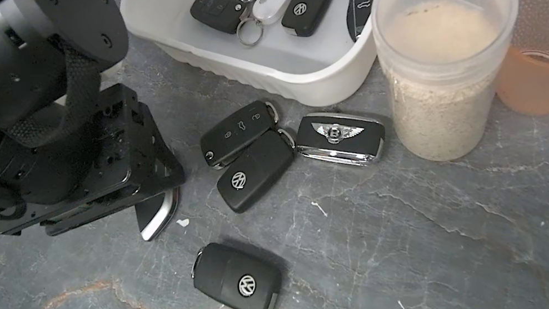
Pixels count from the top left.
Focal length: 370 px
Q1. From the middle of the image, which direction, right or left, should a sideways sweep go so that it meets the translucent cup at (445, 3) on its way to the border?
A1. Right.

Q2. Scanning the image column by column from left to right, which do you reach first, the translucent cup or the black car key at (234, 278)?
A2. The black car key.

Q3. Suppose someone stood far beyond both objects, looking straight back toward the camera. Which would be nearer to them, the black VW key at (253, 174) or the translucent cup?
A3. The black VW key.

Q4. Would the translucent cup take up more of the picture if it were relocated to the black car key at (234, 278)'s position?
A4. No.

